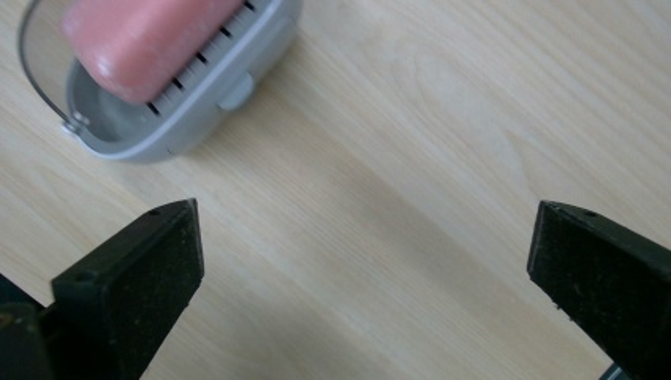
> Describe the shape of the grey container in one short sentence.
It is oblong with rounded ends.
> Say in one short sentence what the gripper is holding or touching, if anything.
The gripper isn't holding anything.
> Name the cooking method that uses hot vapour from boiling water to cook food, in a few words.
Steaming
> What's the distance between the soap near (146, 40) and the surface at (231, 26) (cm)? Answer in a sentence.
I get 3.8 centimetres.
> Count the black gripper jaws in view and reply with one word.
Two
